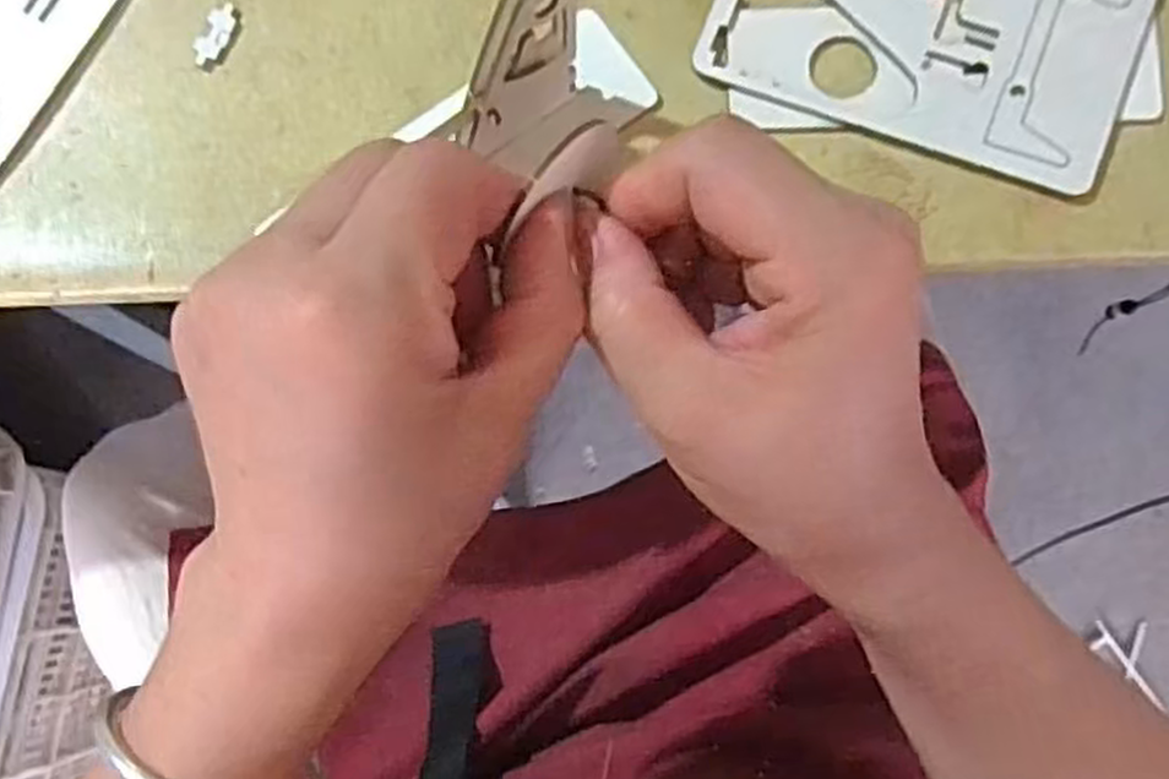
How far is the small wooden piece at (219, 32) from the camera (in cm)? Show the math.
Edge pixels: (233, 4), (201, 69)
True size: about 2.7 cm
Size in pixels = sqrt((233 - 201)^2 + (69 - 4)^2) = 72 px
Focal length: about 950 px
Depth = focal length * true size / size in pixels = 950 * 2.7 / 72 = 35.6 cm
